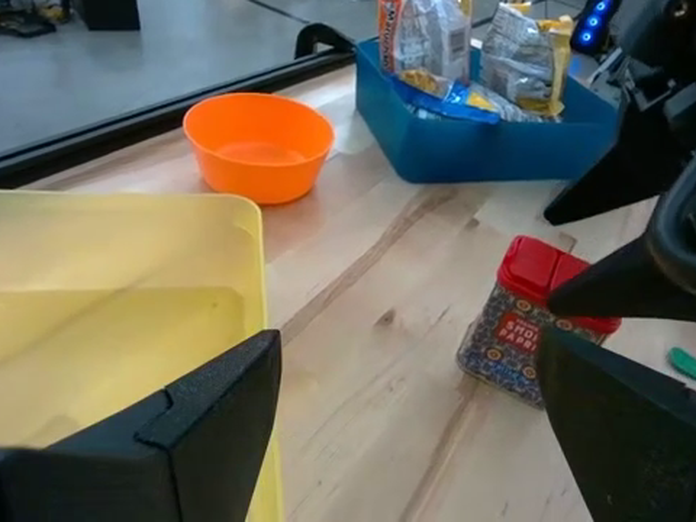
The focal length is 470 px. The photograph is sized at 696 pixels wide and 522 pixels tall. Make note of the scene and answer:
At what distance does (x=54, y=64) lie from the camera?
2.362 m

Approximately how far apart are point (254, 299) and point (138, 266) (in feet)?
0.261

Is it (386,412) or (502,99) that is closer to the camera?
(386,412)

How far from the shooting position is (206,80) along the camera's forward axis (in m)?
2.488

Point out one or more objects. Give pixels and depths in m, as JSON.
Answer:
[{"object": "table", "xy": [379, 392], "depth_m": 0.271}, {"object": "blue bin", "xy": [482, 138], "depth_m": 0.418}, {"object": "snack packets", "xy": [522, 61], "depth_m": 0.486}, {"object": "spice jar", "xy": [525, 332], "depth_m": 0.256}]

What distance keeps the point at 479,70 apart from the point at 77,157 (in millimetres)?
427

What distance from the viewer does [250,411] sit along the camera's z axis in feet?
0.277

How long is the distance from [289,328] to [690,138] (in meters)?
0.230

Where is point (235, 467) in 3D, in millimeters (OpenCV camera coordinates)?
(-19, 35, 79)

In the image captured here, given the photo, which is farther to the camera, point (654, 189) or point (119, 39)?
point (119, 39)

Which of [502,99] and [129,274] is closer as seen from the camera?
[129,274]

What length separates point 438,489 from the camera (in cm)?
23.3

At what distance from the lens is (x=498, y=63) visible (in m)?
0.507

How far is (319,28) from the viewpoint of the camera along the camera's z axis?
618 millimetres

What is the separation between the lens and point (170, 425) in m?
0.064

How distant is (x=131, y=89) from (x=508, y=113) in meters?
2.281

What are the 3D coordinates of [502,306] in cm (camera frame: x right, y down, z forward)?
(8.5, 2.5, 25.5)

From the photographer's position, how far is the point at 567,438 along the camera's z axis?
0.091 meters
